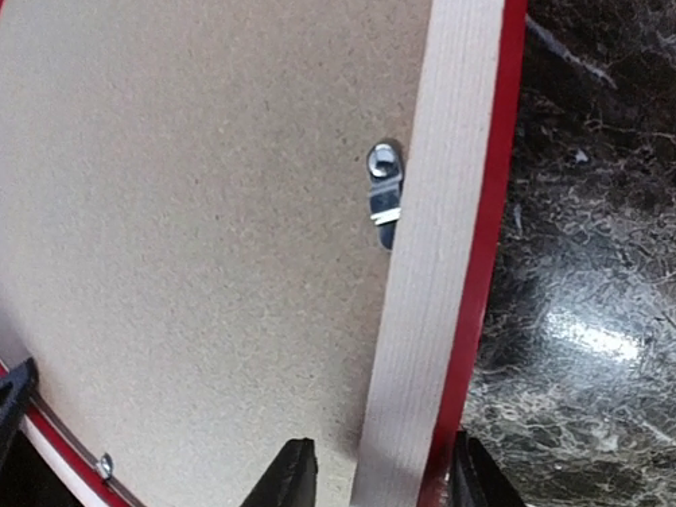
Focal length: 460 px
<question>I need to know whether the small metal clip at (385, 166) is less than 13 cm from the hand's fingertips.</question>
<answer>Yes</answer>
